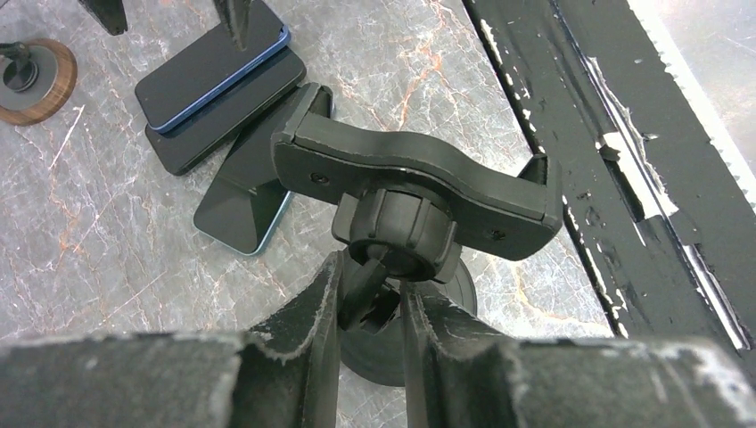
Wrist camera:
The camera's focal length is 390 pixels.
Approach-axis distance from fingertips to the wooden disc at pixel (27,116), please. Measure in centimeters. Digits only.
23.0
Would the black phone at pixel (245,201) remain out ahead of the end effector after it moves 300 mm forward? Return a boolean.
False
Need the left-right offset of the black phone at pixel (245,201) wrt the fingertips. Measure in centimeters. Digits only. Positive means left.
11.0
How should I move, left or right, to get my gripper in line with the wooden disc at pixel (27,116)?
left
